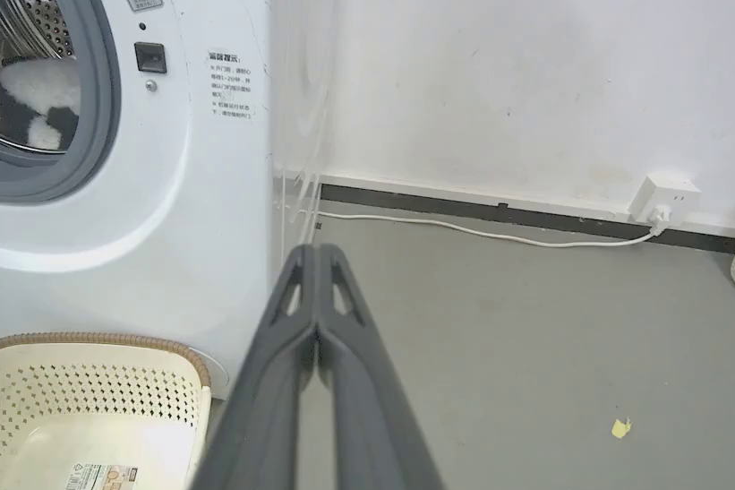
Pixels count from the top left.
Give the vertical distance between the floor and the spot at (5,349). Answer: Its height is 148 millimetres.
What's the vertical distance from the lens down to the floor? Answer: The camera is at 606 millimetres.
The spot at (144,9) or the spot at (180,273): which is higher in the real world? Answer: The spot at (144,9) is higher.
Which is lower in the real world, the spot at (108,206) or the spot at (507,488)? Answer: It's the spot at (507,488).
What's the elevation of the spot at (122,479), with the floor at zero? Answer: Its height is 15 millimetres.
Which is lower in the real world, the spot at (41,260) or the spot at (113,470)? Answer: The spot at (113,470) is lower.
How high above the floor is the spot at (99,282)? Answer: Its height is 239 millimetres.
